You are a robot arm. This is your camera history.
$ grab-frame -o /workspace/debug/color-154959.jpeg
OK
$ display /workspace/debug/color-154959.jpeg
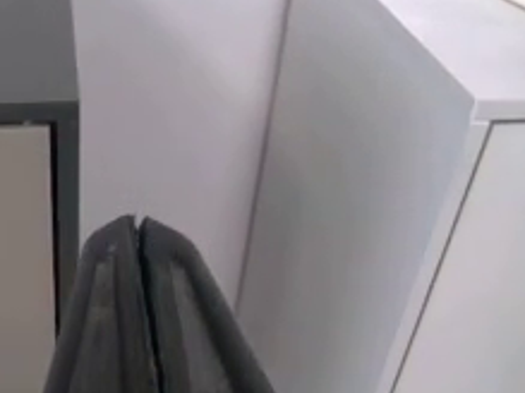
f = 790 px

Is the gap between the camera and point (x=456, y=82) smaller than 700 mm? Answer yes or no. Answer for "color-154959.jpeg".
yes
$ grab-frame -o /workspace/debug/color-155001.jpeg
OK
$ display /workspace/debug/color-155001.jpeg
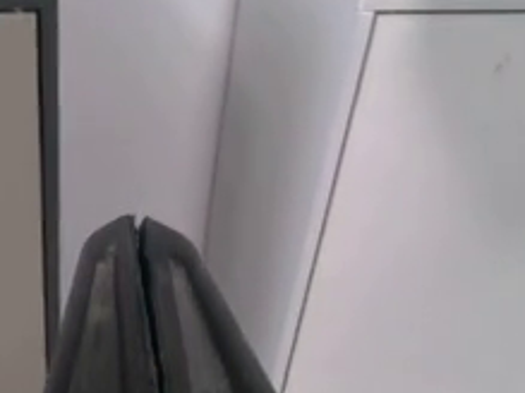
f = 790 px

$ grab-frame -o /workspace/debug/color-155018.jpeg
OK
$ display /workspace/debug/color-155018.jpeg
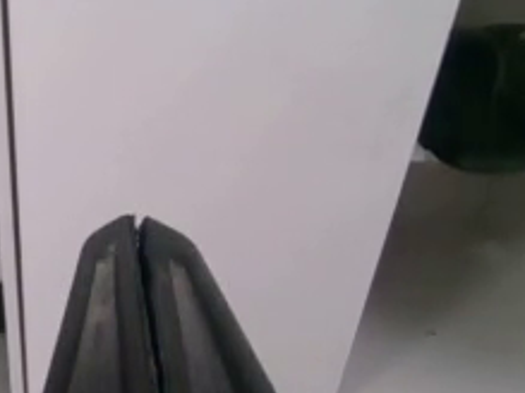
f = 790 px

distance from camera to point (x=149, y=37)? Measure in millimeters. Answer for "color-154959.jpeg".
approx. 574 mm
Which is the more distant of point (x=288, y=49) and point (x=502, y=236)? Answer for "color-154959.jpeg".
point (x=288, y=49)
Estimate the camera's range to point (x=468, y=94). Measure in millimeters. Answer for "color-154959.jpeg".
approx. 356 mm
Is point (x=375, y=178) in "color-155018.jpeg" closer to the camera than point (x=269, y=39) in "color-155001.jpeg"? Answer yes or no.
yes
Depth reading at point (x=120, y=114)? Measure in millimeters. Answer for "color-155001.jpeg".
approx. 738 mm
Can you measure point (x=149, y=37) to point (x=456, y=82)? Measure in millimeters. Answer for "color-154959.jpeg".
approx. 269 mm
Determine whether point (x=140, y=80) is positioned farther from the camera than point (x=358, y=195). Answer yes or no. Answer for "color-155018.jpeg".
no
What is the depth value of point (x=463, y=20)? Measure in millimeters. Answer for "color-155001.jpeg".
approx. 461 mm
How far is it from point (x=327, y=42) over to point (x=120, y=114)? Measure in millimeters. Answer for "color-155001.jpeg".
approx. 294 mm
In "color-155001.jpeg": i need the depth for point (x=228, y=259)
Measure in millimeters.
approx. 734 mm
